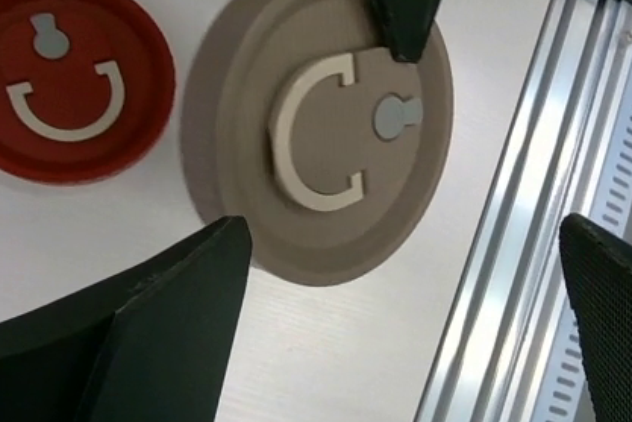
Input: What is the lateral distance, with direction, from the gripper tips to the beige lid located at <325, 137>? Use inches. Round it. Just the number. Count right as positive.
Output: -1
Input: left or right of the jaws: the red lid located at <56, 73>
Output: left
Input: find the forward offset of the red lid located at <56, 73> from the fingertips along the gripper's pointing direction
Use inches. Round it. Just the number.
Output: 6
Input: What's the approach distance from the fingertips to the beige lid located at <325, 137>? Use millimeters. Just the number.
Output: 54
